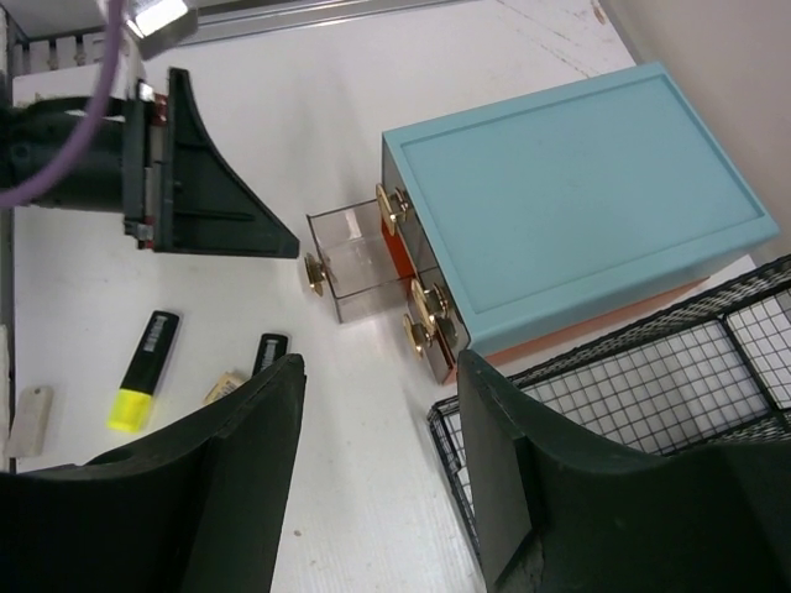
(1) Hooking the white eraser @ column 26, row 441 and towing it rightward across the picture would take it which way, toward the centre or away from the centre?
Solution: toward the centre
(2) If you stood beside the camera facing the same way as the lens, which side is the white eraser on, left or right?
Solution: left
